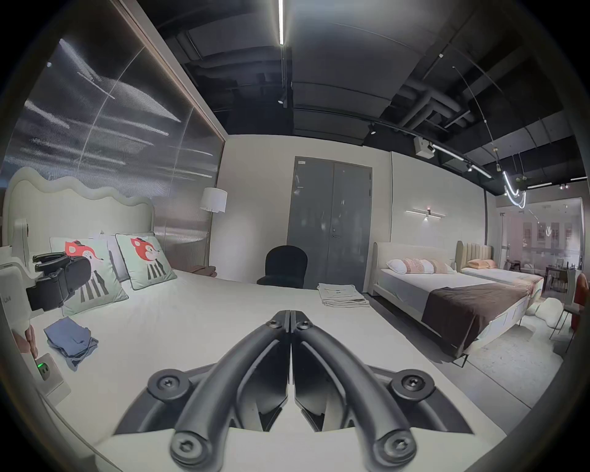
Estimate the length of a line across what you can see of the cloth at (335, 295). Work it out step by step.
Actual span ~ 29.6 cm
Opposite edges: (319, 294), (364, 297)
Apparent span = sqrt((364 - 319)**2 + (297 - 294)**2) = 45 px
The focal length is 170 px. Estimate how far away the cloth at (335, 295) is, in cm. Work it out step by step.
Distance from the camera = focal length * actual span / apparent span = 170 * 29.6 / 45 = 111.8 cm
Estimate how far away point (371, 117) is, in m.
2.021
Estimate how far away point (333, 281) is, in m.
2.912
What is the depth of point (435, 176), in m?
2.883
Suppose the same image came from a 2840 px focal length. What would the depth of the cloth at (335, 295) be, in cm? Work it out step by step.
Distance from the camera = focal length * actual span / apparent span = 2840 * 29.6 / 45 = 1868.1 cm
